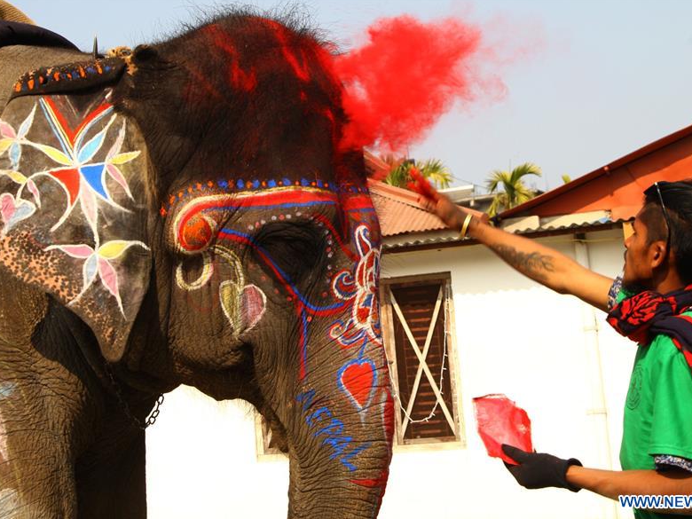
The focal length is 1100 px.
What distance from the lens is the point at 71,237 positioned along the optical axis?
138 inches

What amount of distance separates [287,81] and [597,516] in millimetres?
8031

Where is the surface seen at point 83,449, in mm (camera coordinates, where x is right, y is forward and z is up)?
(-885, 3729, -641)

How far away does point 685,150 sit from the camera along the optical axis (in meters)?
10.1

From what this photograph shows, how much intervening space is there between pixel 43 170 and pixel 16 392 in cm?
71

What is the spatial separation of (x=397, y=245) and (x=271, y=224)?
25.3 feet

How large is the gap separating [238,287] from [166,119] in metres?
0.61

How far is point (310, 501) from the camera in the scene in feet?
11.3

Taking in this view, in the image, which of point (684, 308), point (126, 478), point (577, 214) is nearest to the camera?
point (684, 308)

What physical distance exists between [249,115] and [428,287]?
27.1 feet

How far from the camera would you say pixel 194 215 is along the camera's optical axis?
3.52m

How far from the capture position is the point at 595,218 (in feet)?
33.8

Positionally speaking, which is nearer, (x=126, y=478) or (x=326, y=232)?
(x=326, y=232)

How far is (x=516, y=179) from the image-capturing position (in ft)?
82.6

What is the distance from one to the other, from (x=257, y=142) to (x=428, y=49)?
697mm

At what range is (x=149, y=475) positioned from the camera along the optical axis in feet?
42.1

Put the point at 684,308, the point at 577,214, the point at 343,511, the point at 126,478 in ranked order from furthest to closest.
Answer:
1. the point at 577,214
2. the point at 126,478
3. the point at 343,511
4. the point at 684,308

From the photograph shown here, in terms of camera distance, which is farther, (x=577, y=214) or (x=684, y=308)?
(x=577, y=214)

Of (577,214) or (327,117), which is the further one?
(577,214)

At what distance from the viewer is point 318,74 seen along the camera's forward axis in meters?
3.82

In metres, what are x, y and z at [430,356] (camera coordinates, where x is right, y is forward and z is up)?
(0.91, 11.78, -1.03)

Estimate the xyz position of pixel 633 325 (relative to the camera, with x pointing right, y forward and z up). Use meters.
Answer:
(0.72, 2.75, -0.16)

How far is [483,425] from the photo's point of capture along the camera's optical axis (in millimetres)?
2876
